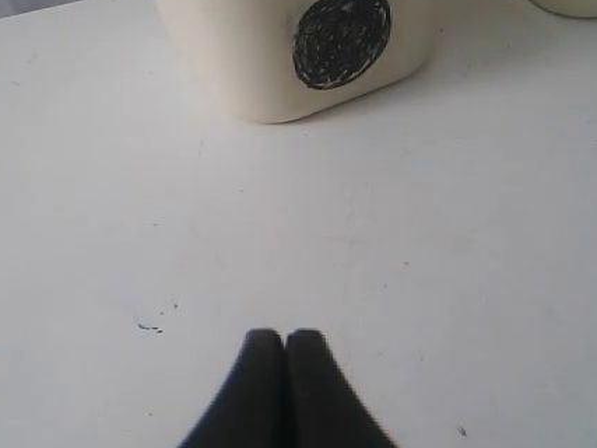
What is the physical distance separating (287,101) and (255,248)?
11.9cm

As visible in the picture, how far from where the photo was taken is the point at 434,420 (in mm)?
281

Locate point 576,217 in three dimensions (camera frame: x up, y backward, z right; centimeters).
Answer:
(0.4, -36.0, 14.2)

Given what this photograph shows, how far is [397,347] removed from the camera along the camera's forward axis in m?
0.312

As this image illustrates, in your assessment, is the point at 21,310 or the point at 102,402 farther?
the point at 21,310

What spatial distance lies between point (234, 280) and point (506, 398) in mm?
145

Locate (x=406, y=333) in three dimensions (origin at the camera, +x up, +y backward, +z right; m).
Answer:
(-0.050, -0.317, 0.049)

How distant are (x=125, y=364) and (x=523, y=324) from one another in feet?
0.603

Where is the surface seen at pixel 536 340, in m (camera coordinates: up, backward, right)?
(-0.050, -0.305, 0.102)

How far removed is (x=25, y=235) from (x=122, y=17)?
1.011 ft

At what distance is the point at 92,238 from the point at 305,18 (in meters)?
0.182

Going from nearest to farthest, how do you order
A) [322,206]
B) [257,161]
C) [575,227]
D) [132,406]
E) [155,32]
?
[132,406] < [575,227] < [322,206] < [257,161] < [155,32]

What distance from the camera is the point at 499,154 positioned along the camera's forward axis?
40.8cm

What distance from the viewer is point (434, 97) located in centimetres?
46.5

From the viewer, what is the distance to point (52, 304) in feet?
1.202

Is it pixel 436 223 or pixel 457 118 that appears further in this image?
pixel 457 118

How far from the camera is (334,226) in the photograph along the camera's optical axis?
1.251 ft

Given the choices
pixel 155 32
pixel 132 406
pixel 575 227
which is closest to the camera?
pixel 132 406

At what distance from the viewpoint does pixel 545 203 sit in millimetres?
371

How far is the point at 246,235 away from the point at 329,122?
0.118 m

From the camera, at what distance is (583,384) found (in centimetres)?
28.5

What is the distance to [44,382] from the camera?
1.070 feet

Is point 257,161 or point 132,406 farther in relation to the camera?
point 257,161
